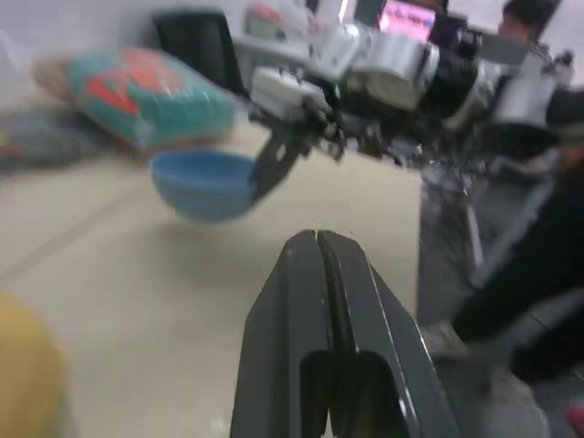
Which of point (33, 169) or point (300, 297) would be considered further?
point (33, 169)

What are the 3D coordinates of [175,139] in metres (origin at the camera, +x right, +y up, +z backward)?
(-0.164, 0.115, -0.507)

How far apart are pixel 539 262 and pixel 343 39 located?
88.4 centimetres

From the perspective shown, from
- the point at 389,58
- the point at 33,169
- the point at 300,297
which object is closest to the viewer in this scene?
the point at 300,297

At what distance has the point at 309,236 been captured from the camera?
0.084 meters

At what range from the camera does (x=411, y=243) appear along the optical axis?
0.491 metres

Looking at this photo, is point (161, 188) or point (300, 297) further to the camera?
point (161, 188)

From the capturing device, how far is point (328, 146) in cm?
33.0

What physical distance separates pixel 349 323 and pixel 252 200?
283mm

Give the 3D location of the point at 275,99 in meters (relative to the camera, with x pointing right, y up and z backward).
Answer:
(-0.014, 0.101, -0.299)

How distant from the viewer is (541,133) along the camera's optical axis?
294mm

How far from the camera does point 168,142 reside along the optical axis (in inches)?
19.69

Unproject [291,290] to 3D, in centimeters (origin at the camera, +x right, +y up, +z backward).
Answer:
(0.0, -1.3, -6.6)

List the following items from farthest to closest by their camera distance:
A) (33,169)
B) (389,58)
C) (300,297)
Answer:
(33,169)
(389,58)
(300,297)

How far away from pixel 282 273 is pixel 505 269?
3.428 ft

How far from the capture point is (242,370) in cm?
6.2

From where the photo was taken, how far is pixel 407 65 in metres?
0.288

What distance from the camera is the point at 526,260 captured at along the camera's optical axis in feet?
3.010

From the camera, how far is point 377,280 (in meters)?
0.071

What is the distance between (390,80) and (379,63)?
0.017m

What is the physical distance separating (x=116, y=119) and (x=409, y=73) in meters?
0.379

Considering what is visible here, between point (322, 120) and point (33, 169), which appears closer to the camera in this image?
point (322, 120)
